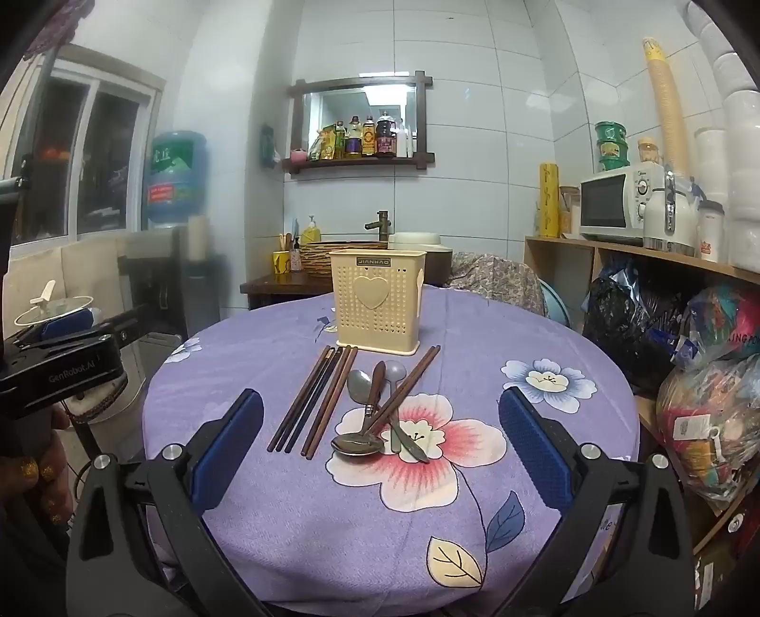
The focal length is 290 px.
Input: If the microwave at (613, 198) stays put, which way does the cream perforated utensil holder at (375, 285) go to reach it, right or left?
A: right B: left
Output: A
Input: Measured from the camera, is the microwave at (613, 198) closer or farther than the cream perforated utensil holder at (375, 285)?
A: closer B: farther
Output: B
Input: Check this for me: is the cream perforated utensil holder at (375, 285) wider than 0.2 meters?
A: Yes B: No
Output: B
